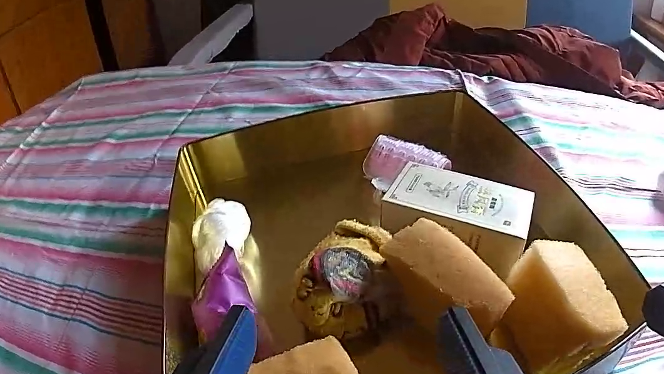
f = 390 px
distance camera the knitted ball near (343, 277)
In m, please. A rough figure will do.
0.20 m
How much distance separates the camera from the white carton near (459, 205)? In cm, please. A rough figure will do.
24 cm
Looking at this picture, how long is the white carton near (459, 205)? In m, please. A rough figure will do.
0.10 m
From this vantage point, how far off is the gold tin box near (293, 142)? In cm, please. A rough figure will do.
35 cm
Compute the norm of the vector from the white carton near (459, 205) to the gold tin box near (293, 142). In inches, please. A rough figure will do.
7 in
